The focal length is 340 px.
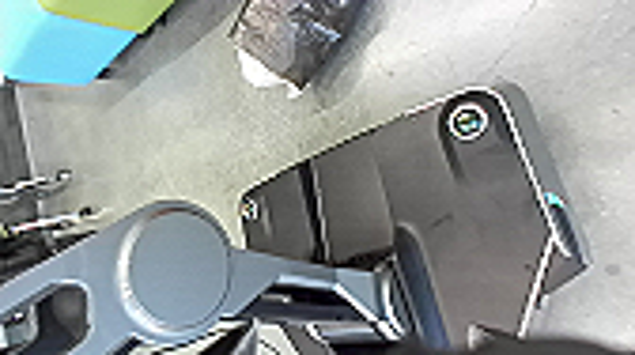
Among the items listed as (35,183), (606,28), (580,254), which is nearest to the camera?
(580,254)

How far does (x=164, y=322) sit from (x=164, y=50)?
56.66 inches

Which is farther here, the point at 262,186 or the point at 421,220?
the point at 262,186

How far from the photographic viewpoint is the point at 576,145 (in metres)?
0.671

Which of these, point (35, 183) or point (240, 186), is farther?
point (35, 183)

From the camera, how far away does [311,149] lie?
104.8 centimetres

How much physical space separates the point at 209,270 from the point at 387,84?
0.714 m

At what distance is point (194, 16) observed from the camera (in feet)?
4.311

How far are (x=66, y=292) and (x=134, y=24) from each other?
131.0 centimetres

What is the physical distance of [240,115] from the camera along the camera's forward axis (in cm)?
122.2

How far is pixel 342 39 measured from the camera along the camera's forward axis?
0.946 m

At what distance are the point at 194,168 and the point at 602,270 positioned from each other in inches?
52.12

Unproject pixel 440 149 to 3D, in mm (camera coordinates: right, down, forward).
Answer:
(201, -47, 555)

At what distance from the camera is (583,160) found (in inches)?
26.20

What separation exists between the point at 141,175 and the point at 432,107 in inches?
60.58

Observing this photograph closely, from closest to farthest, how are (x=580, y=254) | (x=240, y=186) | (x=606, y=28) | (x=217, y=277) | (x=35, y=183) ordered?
(x=217, y=277), (x=580, y=254), (x=606, y=28), (x=240, y=186), (x=35, y=183)

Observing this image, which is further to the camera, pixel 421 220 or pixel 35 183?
pixel 35 183

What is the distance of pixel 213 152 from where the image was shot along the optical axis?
1337 millimetres

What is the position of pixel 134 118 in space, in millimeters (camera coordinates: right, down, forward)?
(-892, -290, 1665)

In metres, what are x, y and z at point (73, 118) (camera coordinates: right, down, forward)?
(-1.497, -0.366, 2.095)

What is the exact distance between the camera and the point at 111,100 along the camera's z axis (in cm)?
177.8

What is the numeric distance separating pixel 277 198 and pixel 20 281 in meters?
0.539

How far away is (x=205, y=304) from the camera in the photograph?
0.309 m
